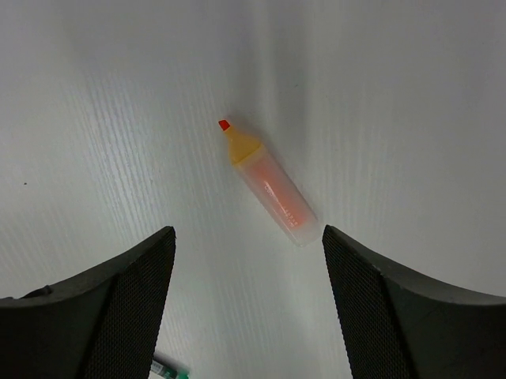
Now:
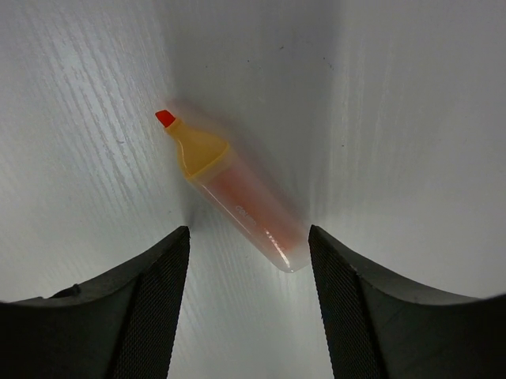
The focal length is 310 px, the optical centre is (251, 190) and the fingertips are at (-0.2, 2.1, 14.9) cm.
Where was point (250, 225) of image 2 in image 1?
[274, 202]
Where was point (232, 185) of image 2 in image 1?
[262, 171]
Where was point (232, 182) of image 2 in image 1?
[263, 169]
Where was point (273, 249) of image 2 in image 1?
[289, 224]
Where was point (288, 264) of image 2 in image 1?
[299, 238]
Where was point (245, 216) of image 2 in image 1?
[271, 195]
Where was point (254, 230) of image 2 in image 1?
[276, 206]
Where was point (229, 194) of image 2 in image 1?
[260, 177]
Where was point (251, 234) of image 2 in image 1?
[274, 209]
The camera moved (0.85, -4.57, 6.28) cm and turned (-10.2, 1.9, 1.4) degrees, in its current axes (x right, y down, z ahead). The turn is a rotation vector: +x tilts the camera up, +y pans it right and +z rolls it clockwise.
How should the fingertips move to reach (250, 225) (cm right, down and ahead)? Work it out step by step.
Same point in image 1: (274, 202)
Lens distortion: small
Without the rotation = (274, 202) rotated by (10.2, -1.9, -1.4) degrees = (263, 146)
Shift in y = 146 - 225 = -79 px
Pixels from centre = 146 - 190 = -44 px
Depth = (focal length * move down - pixels from centre * move ahead) / shift = (310 * (-4.57) - (-44) * 6.28) / (-79) = (-1416.7 - (-276.32)) / (-79) = -1140.38 / (-79) = 14.4 cm
Right of the camera = (x - centre x) * depth / focal length = (250 - 251) * 14.4 / 310 = 0.0 cm
Down from the camera = (y - centre y) * depth / focal length = (225 - 190) * 14.4 / 310 = 1.6 cm
Offset = (right, down, depth) - fingertips = (0.0, 1.6, 14.4) - (-0.2, 2.1, 14.9) = (0.2, -0.5, -0.5) cm
Between the fingers? yes
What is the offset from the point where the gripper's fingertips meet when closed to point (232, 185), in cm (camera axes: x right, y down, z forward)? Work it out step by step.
Same point in image 1: (262, 171)
Lens distortion: small
Without the rotation = (262, 171) rotated by (10.2, -1.9, -1.4) degrees = (251, 114)
Shift in y = 114 - 185 = -71 px
Pixels from centre = 114 - 190 = -76 px
Depth = (focal length * move down - pixels from centre * move ahead) / shift = (310 * (-4.57) - (-76) * 6.28) / (-71) = (-1416.7 - (-477.28)) / (-71) = -939.42 / (-71) = 13.2 cm
Right of the camera = (x - centre x) * depth / focal length = (232 - 251) * 13.2 / 310 = -0.8 cm
Down from the camera = (y - centre y) * depth / focal length = (185 - 190) * 13.2 / 310 = -0.2 cm
Offset = (right, down, depth) - fingertips = (-0.8, -0.2, 13.2) - (-0.2, 2.1, 14.9) = (-0.6, -2.3, -1.7) cm
Between the fingers? no
